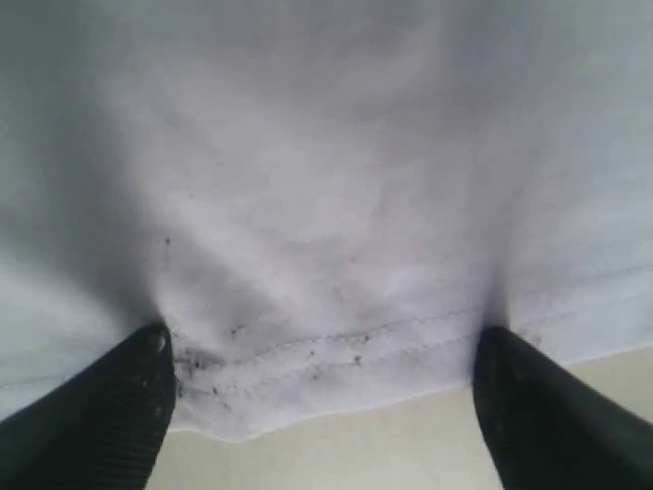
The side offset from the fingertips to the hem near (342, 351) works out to 0.5 cm to the right.
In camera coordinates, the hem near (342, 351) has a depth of 12.1 cm.
